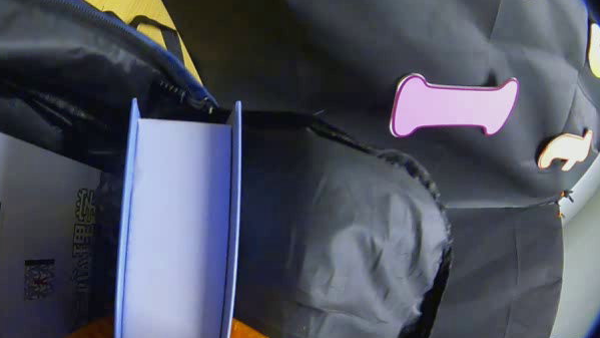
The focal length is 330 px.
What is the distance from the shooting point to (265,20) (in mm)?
414

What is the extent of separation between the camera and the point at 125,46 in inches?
5.13

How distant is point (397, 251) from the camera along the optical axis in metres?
0.20

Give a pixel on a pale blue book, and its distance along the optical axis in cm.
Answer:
[173, 272], 9.5 cm

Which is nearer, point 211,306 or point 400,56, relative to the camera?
point 211,306

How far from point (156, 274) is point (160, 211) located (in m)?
0.03

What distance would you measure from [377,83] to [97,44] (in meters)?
0.46

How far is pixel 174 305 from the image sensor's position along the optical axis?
0.304ft

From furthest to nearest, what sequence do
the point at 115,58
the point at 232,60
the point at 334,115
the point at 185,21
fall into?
the point at 334,115 → the point at 232,60 → the point at 185,21 → the point at 115,58

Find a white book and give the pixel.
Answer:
(17, 250)

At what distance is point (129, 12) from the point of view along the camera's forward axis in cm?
29.4

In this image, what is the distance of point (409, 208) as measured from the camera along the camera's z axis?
198mm

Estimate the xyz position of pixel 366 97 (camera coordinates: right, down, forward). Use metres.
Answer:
(0.125, -0.138, 0.548)

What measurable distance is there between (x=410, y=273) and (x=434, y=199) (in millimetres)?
58

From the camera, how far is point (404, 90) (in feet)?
1.68

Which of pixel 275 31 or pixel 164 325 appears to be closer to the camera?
pixel 164 325

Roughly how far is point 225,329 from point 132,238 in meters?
0.05

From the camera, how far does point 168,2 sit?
384mm

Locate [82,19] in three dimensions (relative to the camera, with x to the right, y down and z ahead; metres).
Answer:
(-0.089, -0.082, 0.105)
